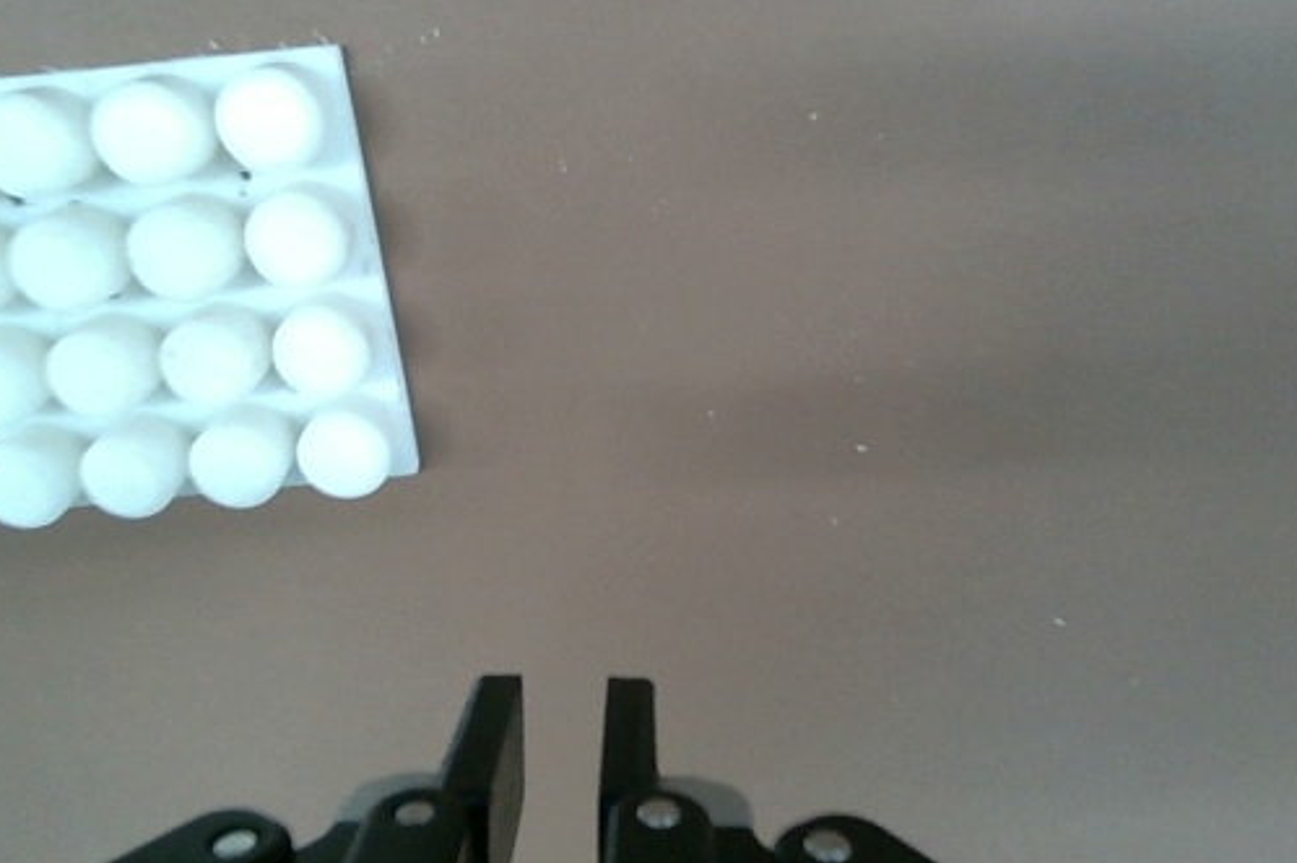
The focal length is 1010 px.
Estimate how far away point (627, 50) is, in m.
0.271
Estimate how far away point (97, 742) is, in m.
0.350
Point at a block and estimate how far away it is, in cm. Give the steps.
Position in the image: (141, 245)
Edge pixels: (104, 69), (150, 517)
Size in pixels = √((150 - 104)² + (517 - 69)²) = 450 px
True size ≈ 12.7 cm
Distance from the camera = focal length × true size / size in pixels = 1010 × 12.7 / 450 = 28.5 cm
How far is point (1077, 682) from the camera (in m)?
0.354
